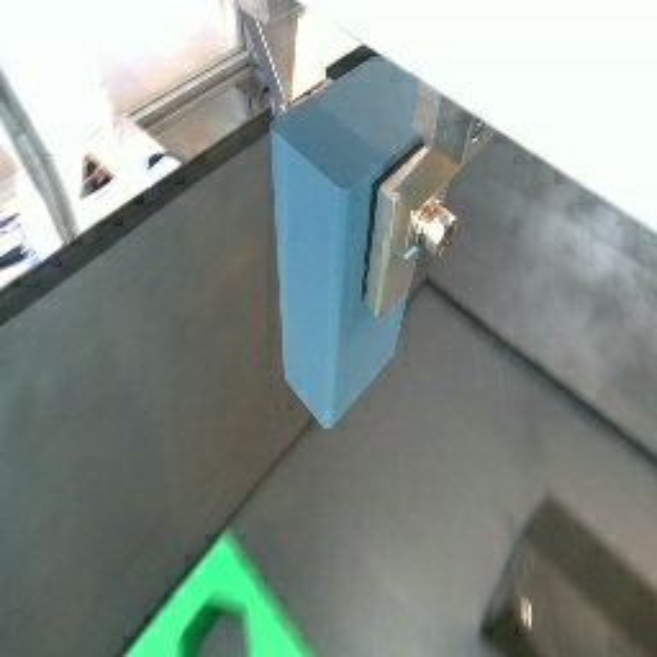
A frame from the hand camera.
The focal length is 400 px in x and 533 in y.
Operator: So how far away from us is the point at (576, 417) in this picture, in inches?
Robot: 17.0 in
Operator: i need the depth for the point at (555, 370)
I need it in inches.
Robot: 17.4 in
Operator: In this image, is the point at (183, 391) over 9 in away from the camera?
Robot: Yes
